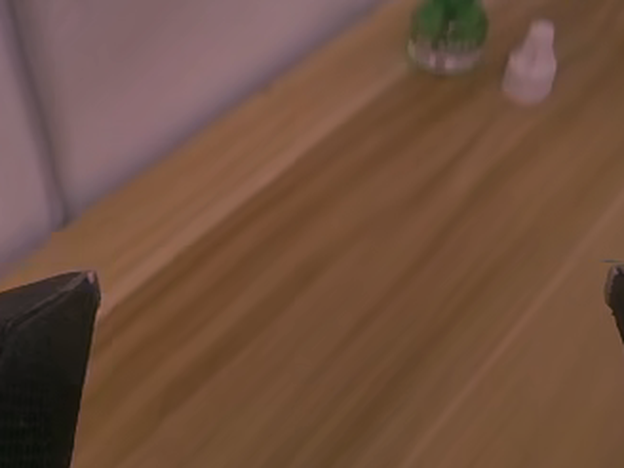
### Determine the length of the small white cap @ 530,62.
It's about 1.9 inches long.

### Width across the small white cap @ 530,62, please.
1.0 inches

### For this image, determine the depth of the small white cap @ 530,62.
About 16.0 inches.

